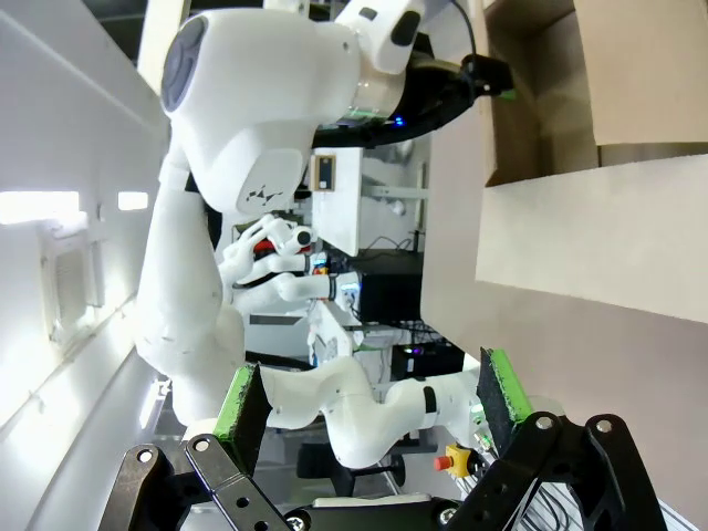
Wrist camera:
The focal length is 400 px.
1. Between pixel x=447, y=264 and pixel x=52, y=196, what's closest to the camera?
Depth-wise, of pixel x=447, y=264 and pixel x=52, y=196, the nearer is pixel x=447, y=264.
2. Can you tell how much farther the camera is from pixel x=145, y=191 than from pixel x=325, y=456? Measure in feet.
The depth of pixel x=145, y=191 exceeds that of pixel x=325, y=456 by 3.4 ft.
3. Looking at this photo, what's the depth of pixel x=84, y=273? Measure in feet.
Pixel x=84, y=273 appears at a camera distance of 8.4 ft.
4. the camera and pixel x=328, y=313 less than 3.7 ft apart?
nope
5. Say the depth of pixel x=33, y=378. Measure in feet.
Measured from the camera, pixel x=33, y=378 is 5.7 ft away.
